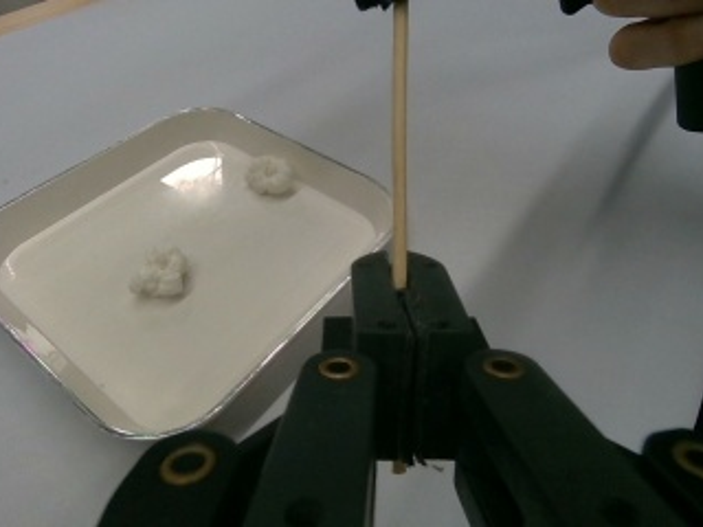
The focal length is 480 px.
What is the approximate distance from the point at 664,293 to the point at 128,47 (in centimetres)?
38.2

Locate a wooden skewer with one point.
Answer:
[400,141]

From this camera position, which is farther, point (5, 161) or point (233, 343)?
point (5, 161)

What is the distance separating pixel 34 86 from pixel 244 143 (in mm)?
174

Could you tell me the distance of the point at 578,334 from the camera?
195mm

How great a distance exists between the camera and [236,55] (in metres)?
0.35

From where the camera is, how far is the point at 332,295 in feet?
0.64

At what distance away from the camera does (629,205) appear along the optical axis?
24.5 centimetres

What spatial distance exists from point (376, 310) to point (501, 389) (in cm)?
2.7

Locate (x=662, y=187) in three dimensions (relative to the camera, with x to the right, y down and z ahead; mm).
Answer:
(165, -40, 254)

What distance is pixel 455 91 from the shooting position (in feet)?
1.04

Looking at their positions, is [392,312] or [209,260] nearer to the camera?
[392,312]

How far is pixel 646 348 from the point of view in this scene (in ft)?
0.63

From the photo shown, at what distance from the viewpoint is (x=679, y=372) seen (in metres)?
0.18

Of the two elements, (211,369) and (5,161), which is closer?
(211,369)

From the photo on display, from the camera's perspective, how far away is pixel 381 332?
79 mm

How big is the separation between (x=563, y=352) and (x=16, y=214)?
9.74 inches

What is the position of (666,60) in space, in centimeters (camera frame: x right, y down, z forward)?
(9.5, -6.1, 14.3)
